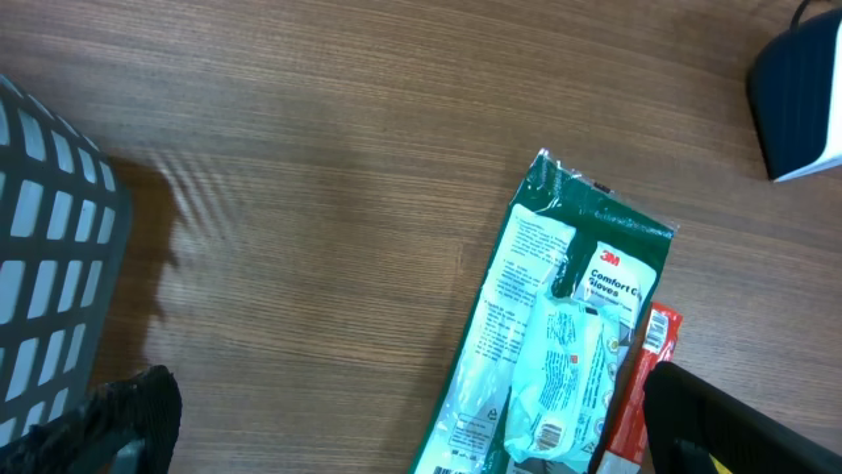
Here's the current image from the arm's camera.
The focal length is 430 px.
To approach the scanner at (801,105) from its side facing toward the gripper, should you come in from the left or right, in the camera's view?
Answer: left
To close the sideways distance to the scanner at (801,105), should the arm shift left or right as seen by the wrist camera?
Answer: right
